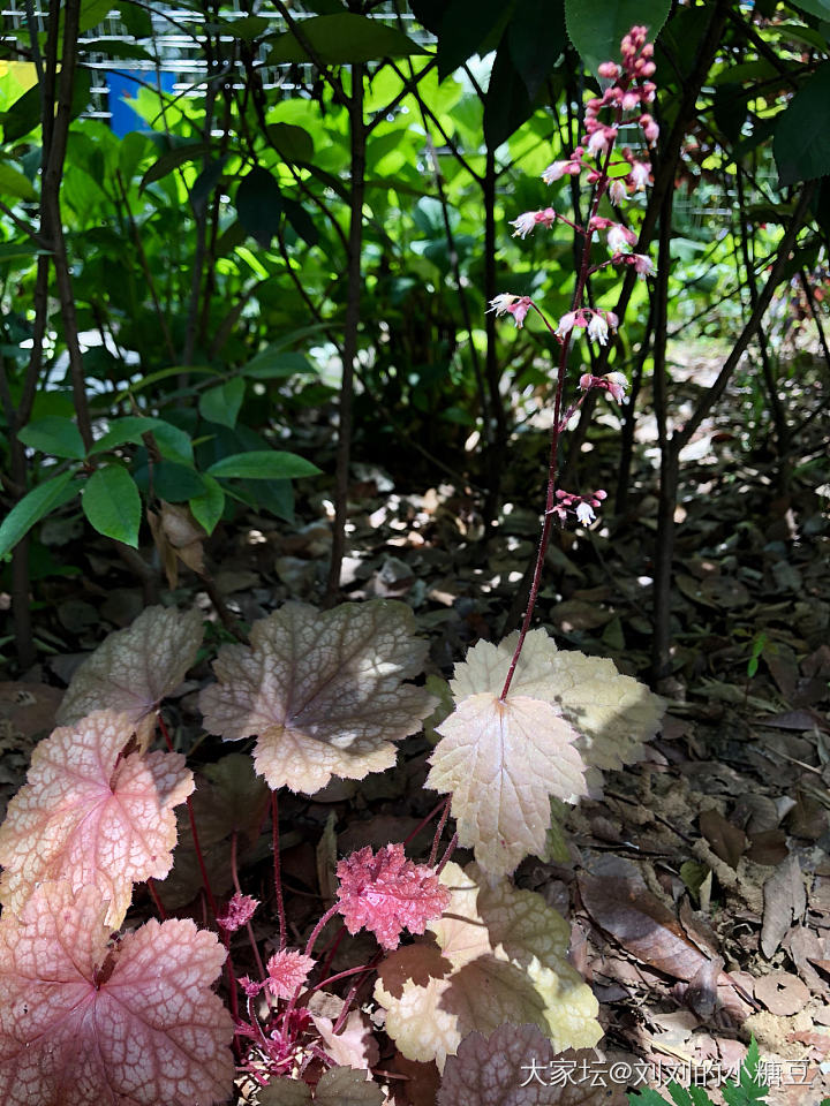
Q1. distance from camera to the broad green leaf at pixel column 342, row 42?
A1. 39.3 inches

